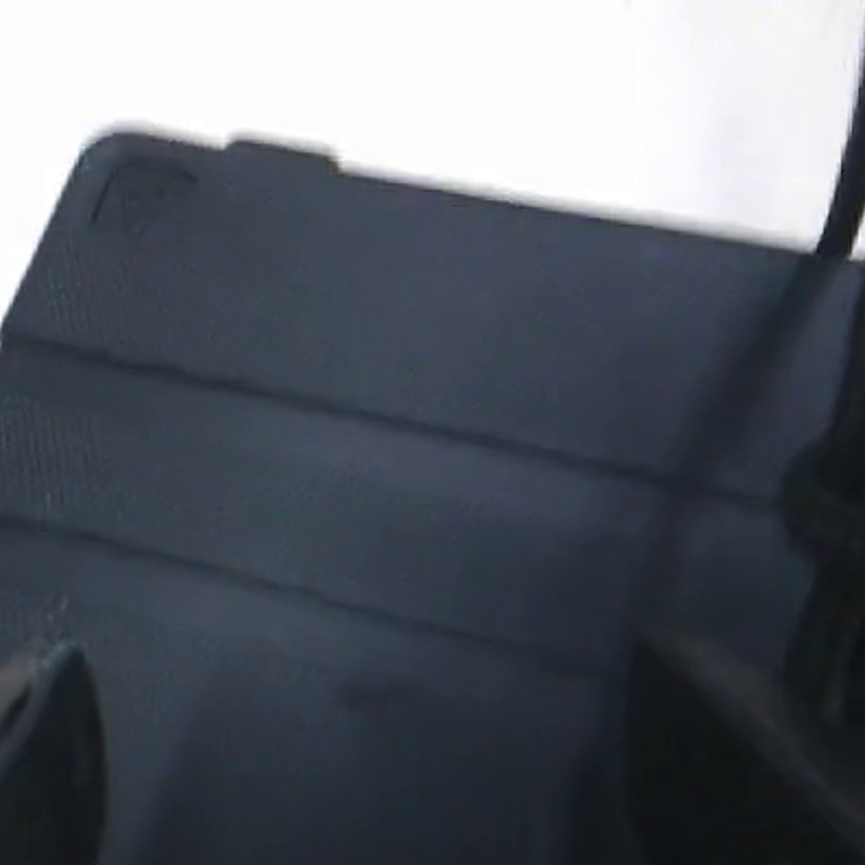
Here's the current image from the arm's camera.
Could you work out the full three-part move from my fingertips to the clamped black case at pixel [321, 445] in cm?
left by 0.8 cm; up by 0.4 cm; forward by 9.4 cm
